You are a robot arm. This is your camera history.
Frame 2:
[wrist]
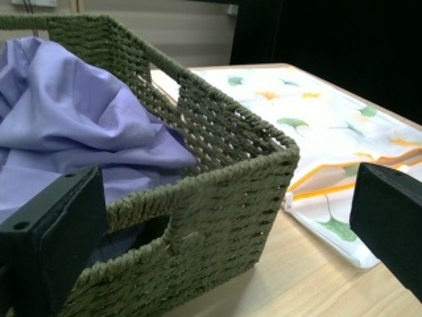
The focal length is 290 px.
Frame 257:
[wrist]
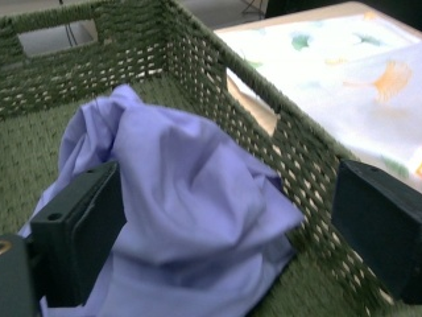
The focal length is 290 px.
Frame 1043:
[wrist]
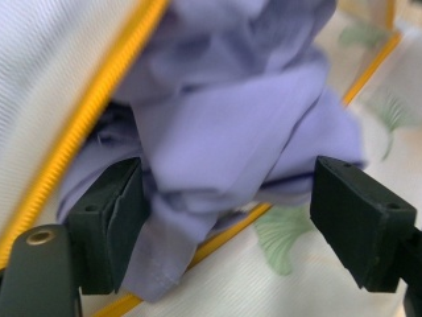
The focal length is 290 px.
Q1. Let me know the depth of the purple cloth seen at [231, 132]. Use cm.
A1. 7.9 cm

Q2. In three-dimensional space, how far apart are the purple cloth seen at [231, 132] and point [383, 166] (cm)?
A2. 15.3 cm

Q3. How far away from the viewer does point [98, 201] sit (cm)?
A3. 6.8 cm

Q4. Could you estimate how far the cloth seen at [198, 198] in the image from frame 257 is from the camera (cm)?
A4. 18.2 cm

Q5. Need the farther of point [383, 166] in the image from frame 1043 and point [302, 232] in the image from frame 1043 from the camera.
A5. point [383, 166] in the image from frame 1043

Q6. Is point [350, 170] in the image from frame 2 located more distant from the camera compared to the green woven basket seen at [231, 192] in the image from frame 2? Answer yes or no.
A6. yes

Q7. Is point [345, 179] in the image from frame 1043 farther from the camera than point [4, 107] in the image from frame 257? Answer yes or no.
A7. no

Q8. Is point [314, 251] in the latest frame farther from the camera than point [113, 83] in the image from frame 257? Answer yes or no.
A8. no

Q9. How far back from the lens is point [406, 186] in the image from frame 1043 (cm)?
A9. 18.4 cm

